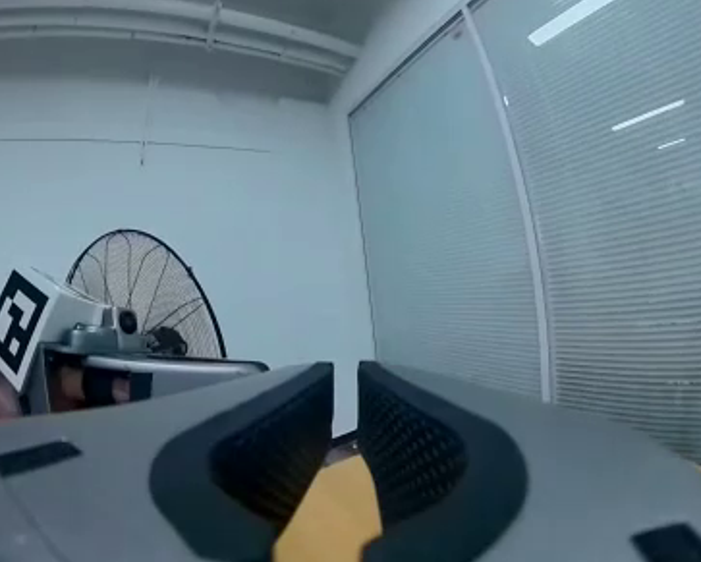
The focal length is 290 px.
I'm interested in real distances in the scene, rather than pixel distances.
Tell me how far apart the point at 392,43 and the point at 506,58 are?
2.595ft

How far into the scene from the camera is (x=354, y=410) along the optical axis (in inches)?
73.71

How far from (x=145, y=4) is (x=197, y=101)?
690mm

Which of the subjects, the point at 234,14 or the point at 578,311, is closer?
the point at 578,311

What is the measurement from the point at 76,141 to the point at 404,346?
225.7 cm

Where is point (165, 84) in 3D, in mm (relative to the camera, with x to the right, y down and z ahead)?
(-1233, -1231, 1422)

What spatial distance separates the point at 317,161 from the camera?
1907 millimetres

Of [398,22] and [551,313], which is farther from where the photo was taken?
[398,22]

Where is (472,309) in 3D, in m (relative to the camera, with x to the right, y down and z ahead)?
(0.524, 0.137, 1.240)

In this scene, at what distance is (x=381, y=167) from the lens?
1.633 m

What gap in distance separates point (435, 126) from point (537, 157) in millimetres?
551

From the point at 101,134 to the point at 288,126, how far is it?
123.4cm

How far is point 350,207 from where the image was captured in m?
1.957

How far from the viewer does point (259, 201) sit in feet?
5.656

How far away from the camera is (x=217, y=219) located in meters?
1.604

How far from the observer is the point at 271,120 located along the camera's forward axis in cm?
177.4

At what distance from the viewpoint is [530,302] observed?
1010 mm

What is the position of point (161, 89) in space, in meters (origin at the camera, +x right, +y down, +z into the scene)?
(-1.246, -1.181, 1.416)

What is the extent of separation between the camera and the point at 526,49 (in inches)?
31.43

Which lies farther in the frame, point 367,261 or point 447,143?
point 367,261

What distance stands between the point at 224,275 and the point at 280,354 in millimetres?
563
